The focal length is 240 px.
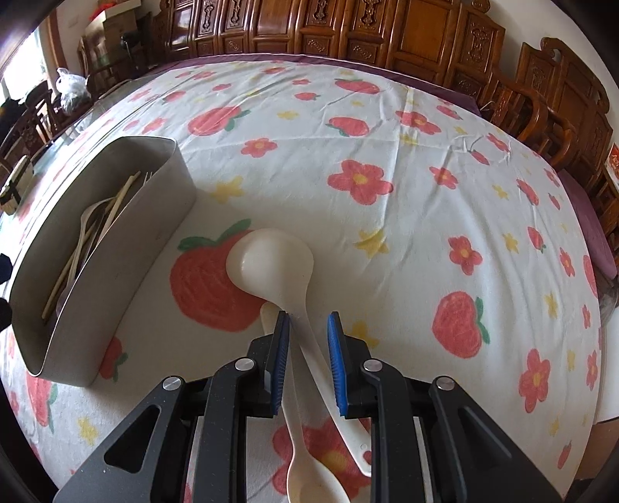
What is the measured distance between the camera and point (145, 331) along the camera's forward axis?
13.1 centimetres

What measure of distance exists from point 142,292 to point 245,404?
13.1 centimetres

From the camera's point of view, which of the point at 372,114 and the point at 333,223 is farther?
the point at 372,114

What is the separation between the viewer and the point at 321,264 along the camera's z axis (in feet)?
0.524

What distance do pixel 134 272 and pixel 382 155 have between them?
0.809ft

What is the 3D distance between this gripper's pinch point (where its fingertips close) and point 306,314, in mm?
11

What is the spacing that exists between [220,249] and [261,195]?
57 mm

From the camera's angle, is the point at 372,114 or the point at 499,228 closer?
the point at 499,228

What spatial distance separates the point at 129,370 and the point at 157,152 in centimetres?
17.7

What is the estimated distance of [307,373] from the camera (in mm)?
124

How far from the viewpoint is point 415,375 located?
0.409 feet

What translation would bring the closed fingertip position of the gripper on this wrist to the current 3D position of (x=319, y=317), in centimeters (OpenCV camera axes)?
(0.6, -0.2, 1.3)

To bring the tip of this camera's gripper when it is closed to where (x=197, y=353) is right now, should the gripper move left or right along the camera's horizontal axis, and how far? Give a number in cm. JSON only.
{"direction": "left", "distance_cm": 6.9}

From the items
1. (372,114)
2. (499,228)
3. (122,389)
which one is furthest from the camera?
(372,114)

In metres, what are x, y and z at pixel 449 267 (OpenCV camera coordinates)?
(0.109, 0.005, 0.161)

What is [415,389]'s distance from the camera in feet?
0.231

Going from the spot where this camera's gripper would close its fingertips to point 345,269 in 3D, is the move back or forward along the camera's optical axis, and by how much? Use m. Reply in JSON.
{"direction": "forward", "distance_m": 0.029}

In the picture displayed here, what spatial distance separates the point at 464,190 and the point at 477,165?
0.082 meters

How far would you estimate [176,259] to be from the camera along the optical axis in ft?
0.519

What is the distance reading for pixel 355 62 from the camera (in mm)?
772

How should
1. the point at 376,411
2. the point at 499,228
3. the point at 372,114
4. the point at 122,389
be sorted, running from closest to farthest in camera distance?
the point at 376,411 < the point at 122,389 < the point at 499,228 < the point at 372,114

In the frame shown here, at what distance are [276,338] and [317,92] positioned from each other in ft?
1.170

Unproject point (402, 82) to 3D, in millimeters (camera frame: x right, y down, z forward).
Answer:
(342, -645, 635)

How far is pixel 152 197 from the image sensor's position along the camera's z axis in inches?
5.19

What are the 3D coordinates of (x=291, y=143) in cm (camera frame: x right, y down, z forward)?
(-1.7, -12.1, 22.5)

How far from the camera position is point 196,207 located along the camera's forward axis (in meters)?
0.182

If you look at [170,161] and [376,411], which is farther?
[170,161]
